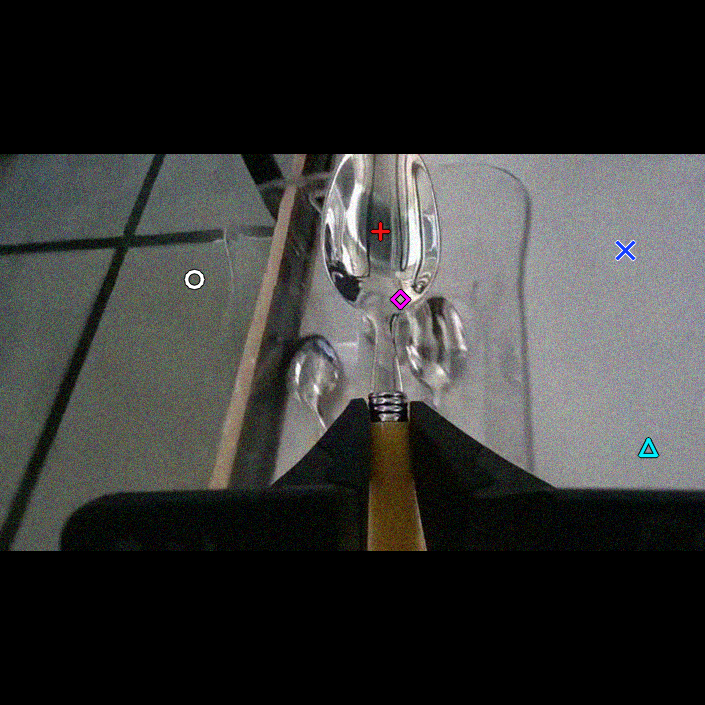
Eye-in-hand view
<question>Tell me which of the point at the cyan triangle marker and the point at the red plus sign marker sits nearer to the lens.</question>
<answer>The point at the red plus sign marker.</answer>
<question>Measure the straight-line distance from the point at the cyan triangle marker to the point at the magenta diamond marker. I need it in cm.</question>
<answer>Around 21.2 cm.</answer>
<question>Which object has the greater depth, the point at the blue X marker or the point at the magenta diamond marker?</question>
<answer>The point at the blue X marker.</answer>
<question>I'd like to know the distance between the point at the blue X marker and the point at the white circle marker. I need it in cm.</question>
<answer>Around 124.8 cm.</answer>
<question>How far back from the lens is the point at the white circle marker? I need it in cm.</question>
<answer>Around 123.7 cm.</answer>
